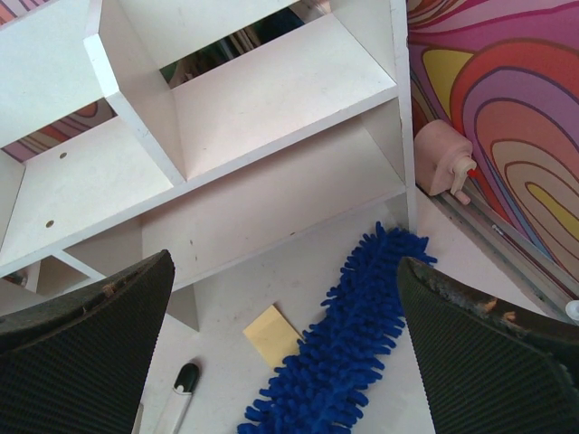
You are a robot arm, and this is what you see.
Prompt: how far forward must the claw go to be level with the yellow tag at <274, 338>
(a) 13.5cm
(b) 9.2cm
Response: b

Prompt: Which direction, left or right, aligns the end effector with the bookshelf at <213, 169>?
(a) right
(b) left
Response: b

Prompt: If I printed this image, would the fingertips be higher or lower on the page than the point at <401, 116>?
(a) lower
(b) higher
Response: a

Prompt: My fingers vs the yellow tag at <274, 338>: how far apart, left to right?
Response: left 1.7cm

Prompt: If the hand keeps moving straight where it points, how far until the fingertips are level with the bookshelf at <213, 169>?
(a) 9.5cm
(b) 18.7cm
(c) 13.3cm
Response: c

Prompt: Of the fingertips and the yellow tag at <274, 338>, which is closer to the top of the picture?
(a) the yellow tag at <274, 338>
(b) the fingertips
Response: b

